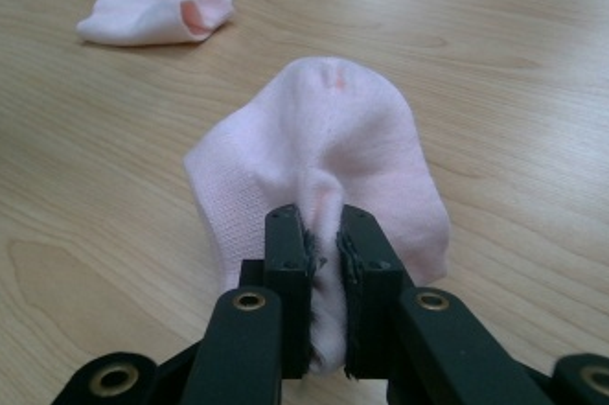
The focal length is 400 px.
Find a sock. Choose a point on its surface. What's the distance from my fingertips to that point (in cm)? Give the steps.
Where the fingertips would meet: pixel (315, 247), depth ~ 11.2 cm
Sock: pixel (131, 19), depth ~ 24.8 cm
Ahead = object depth - fingertip depth = 24.8 - 11.2 = 13.6 cm
Right of the fingertips ~ -10.4 cm
Down from the fingertips ~ -13.2 cm
Total distance = sqrt(ahead**2 + right**2 + down**2) = sqrt(13.6**2 + (-10.4)**2 + (-13.2)**2) = 21.6 cm
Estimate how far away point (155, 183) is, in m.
0.178
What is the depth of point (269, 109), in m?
0.116
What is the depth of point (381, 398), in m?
0.118
